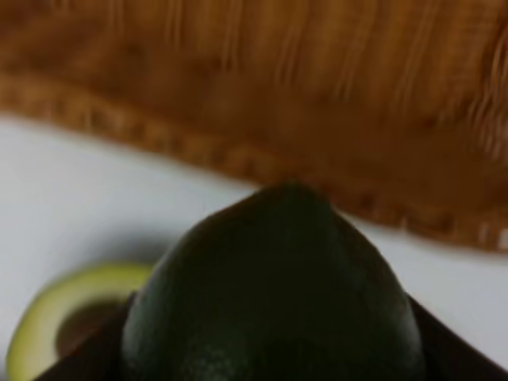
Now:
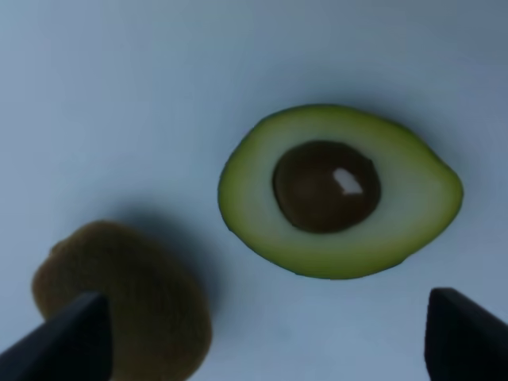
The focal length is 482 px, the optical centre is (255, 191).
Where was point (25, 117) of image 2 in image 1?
out of view
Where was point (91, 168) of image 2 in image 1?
out of view
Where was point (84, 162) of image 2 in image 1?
out of view
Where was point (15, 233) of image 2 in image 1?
out of view
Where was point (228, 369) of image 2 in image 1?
out of view
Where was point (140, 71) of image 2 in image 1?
out of view
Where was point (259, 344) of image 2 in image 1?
out of view
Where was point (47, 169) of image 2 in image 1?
out of view
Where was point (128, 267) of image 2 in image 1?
out of view
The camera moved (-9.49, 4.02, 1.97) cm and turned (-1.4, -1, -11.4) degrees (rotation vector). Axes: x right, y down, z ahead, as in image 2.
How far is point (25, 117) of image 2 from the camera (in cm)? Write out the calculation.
Same point in image 1: out of view, so can't triangulate
Estimated depth ≈ 23.6 cm
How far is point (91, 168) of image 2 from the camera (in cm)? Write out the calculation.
Same point in image 1: out of view, so can't triangulate
Estimated depth ≈ 23.9 cm
